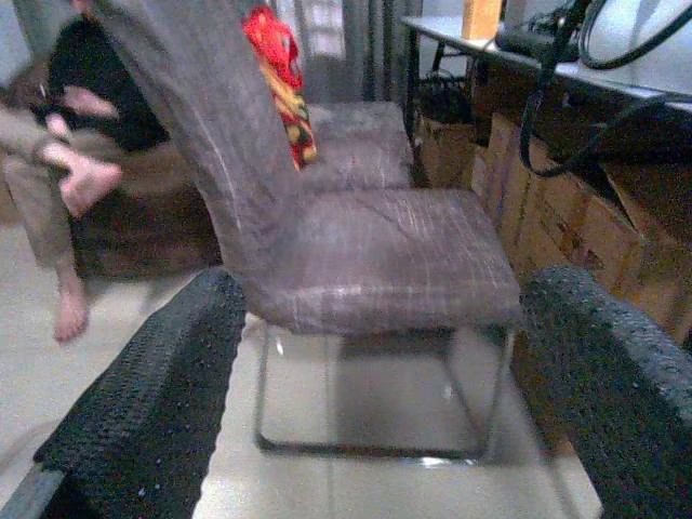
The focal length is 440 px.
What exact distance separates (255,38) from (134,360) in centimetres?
108.1

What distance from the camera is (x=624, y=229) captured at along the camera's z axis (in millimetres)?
604

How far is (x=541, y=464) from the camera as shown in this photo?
81.6 centimetres

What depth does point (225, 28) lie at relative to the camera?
27.85 inches

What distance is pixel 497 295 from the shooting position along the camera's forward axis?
2.089ft

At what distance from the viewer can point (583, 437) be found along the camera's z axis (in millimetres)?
76

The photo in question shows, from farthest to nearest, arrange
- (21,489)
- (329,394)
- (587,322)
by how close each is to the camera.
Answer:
1. (329,394)
2. (587,322)
3. (21,489)

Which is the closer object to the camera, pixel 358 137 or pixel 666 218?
pixel 666 218

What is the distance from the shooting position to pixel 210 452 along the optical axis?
83 millimetres

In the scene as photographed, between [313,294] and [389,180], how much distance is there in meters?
0.421

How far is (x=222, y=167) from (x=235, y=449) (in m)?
0.581

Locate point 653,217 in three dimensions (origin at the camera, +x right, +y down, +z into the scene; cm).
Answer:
(40.2, -5.9, 57.0)

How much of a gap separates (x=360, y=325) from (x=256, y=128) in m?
0.378

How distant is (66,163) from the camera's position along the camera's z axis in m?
1.025

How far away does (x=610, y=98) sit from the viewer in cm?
50.0

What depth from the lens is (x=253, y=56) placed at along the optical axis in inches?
31.50

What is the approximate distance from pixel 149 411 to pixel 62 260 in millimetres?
1308

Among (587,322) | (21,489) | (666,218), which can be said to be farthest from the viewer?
(666,218)

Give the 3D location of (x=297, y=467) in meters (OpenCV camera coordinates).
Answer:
(-0.096, 0.392, 0.835)

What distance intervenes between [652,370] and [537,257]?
0.885m

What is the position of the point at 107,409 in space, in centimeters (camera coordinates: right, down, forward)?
(-3.4, 2.1, 6.1)

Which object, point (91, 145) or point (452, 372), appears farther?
point (91, 145)

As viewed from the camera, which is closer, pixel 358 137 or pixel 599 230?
pixel 599 230
